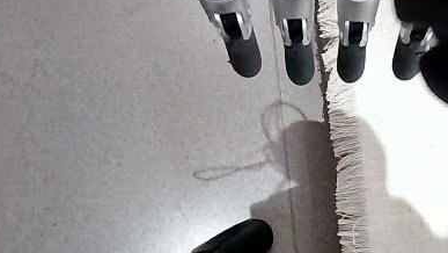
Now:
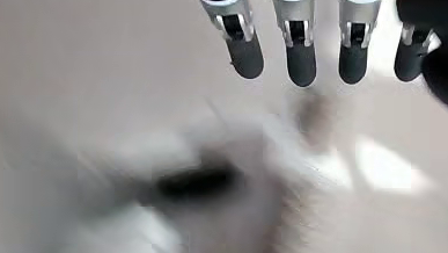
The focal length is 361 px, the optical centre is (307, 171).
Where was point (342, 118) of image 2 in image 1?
[365, 166]
